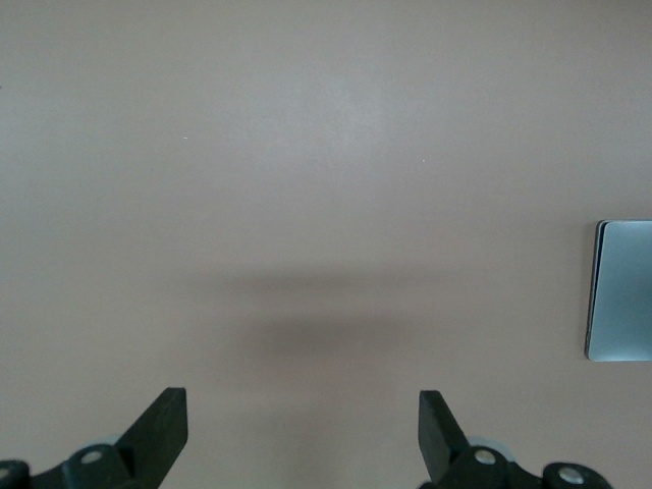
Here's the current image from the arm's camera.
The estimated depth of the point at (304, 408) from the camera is 59.9 centimeters.
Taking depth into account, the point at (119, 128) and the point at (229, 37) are 19.5 centimeters apart.
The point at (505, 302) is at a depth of 57.3 centimeters.
